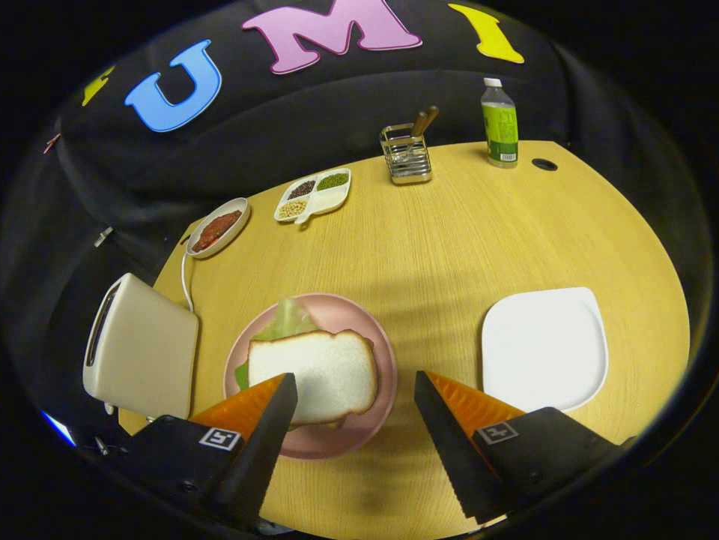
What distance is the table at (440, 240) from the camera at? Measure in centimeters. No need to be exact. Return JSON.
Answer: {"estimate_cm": 31}
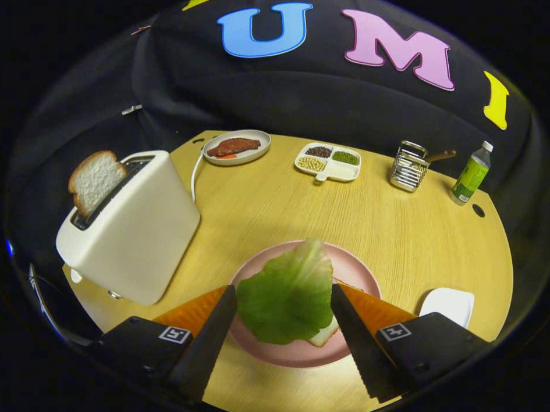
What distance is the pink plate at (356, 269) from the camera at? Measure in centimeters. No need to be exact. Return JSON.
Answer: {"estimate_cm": 24}
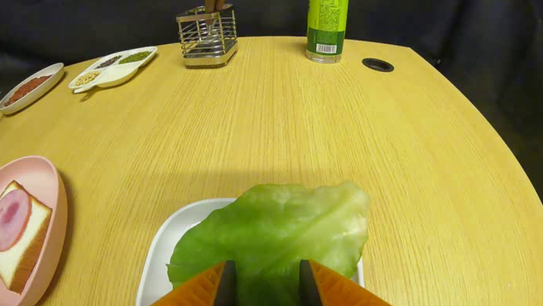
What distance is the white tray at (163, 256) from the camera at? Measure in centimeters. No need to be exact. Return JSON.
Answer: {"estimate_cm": 15}
